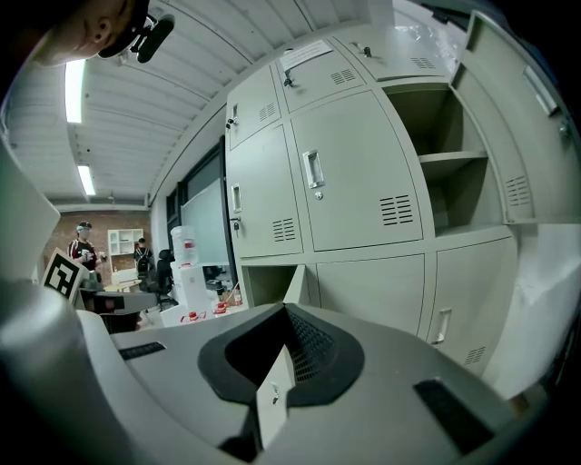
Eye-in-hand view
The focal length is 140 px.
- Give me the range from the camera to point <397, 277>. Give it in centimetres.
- 26 cm
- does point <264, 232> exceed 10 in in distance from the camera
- Yes
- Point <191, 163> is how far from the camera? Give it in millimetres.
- 2134 mm
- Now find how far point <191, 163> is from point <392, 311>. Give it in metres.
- 3.20 m
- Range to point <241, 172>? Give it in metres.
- 0.48 m
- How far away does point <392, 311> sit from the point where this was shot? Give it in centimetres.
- 26 cm
